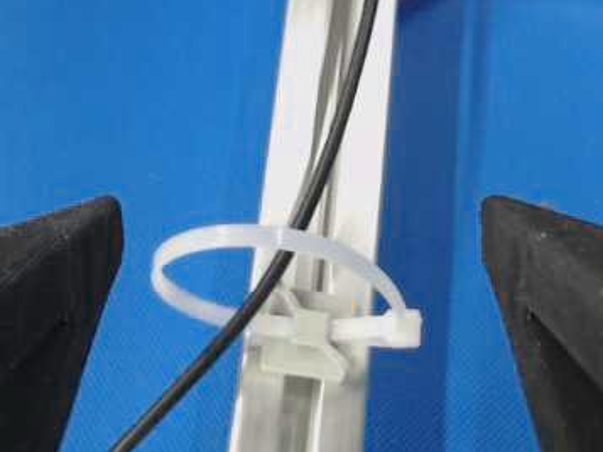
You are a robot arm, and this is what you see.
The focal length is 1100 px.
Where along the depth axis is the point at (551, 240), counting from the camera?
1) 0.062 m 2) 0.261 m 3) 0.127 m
3
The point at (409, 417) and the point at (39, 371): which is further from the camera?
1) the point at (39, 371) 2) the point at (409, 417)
2
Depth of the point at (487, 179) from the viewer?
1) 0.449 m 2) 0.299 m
2
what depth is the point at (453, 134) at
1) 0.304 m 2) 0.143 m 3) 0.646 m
1
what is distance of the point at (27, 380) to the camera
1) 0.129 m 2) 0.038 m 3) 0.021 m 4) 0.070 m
1
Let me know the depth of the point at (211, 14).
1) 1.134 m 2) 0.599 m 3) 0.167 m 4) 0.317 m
4
